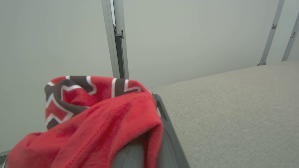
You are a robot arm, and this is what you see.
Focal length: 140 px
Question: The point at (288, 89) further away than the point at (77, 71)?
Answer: No

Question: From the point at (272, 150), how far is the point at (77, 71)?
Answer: 0.622 metres

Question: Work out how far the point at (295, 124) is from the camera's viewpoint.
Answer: 0.250 metres

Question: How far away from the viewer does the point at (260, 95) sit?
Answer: 0.344 metres

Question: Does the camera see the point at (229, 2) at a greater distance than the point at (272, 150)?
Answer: Yes

